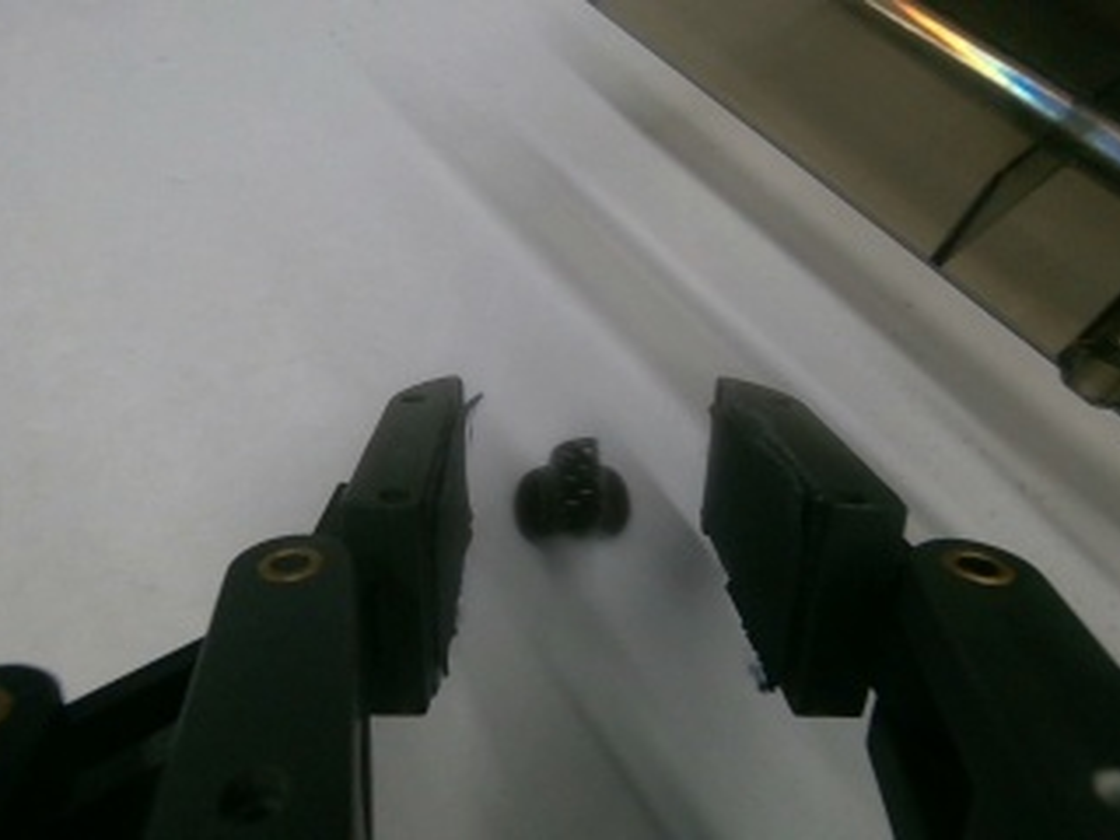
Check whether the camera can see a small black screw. yep
